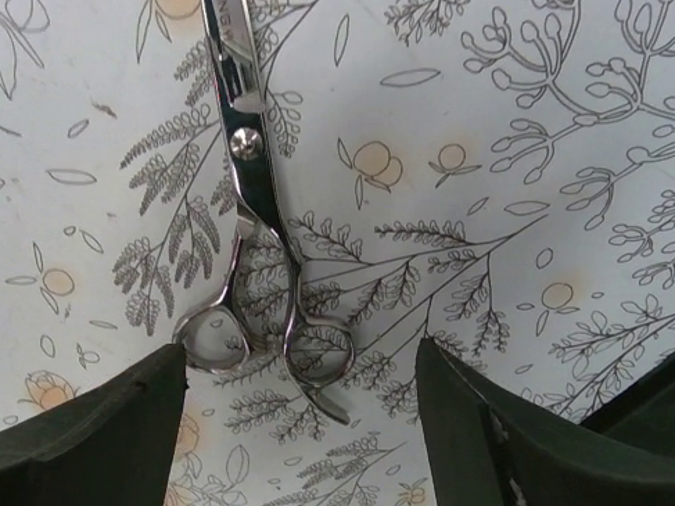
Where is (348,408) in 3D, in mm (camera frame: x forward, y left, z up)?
(182, -4, -53)

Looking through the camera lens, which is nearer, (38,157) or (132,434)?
(132,434)

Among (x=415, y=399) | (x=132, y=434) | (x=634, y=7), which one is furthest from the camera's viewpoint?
(x=415, y=399)

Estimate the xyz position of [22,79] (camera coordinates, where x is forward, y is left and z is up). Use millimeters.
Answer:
(132, 78, 43)

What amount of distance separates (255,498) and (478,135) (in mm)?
154

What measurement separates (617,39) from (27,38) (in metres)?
0.14

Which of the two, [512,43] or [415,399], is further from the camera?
[415,399]

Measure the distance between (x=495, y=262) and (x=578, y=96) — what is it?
48mm

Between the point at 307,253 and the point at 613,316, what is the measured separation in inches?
3.72

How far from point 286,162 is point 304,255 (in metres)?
0.03

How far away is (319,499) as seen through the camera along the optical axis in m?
0.20

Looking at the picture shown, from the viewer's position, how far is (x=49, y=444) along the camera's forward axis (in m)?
0.08

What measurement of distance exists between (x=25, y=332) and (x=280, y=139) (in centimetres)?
10.3

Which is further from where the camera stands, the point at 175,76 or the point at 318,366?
the point at 318,366

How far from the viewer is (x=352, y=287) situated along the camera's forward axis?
16.1 centimetres

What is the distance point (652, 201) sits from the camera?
5.92 inches

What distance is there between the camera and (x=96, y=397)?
99 millimetres

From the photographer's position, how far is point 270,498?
0.663ft

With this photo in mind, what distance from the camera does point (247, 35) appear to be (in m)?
0.13

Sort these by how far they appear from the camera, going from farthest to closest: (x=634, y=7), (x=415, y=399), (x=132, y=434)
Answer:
(x=415, y=399) → (x=634, y=7) → (x=132, y=434)

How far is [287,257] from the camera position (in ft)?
0.50

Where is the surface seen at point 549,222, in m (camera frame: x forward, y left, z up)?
(0.152, -0.058, 0.008)

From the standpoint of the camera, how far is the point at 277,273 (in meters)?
0.16
